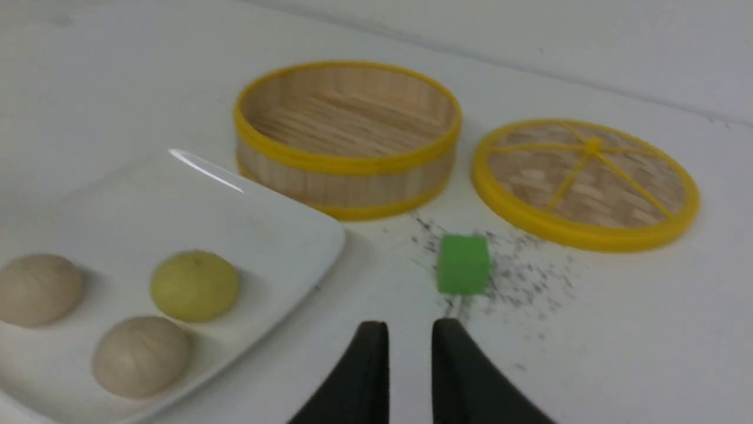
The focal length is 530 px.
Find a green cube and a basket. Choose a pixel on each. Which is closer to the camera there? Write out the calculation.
Green cube: pixel (462, 264), depth ≈ 39.6 cm
Basket: pixel (347, 176), depth ≈ 44.6 cm
Compare the depths: 39.6 < 44.6
Closer: green cube
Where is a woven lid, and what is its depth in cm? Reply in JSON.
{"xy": [585, 182], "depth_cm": 49.6}
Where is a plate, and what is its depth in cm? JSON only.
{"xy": [235, 206], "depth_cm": 47.2}
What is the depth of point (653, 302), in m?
0.419
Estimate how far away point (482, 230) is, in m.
0.480
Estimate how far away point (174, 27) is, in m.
0.843
